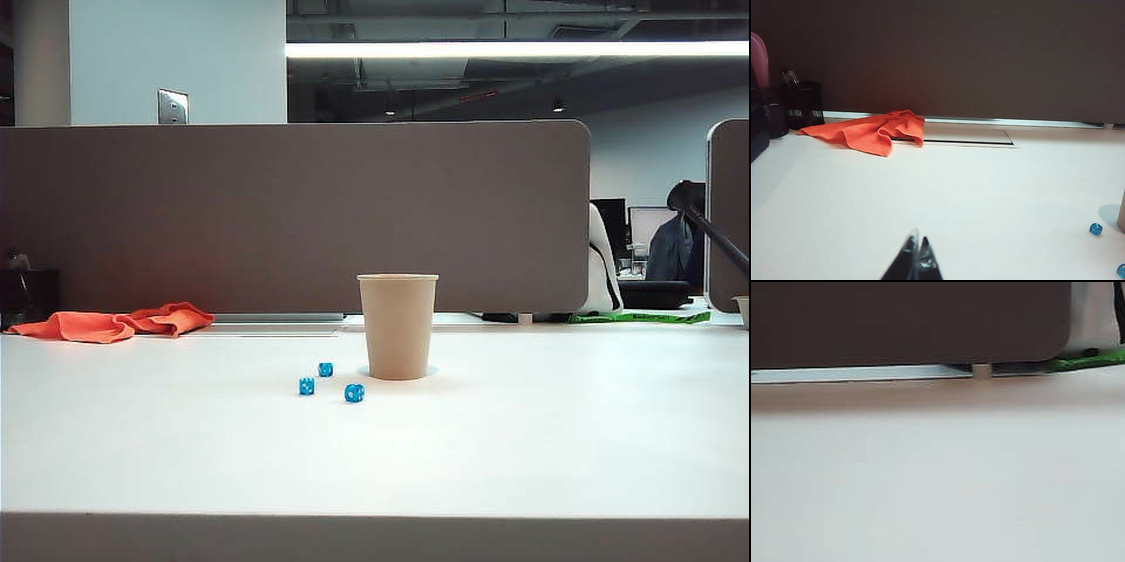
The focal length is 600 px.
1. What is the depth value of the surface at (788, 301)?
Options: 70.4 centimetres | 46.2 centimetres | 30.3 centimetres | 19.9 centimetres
70.4 centimetres
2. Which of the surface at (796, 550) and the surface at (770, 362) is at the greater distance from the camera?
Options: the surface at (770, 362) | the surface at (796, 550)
the surface at (770, 362)
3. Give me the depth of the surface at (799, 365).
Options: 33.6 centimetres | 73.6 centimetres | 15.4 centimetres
73.6 centimetres
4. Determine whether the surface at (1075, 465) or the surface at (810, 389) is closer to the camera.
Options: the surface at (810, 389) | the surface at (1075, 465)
the surface at (1075, 465)
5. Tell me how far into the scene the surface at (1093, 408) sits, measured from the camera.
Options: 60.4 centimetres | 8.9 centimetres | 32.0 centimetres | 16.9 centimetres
60.4 centimetres
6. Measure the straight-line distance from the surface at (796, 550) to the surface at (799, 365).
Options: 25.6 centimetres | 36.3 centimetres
36.3 centimetres
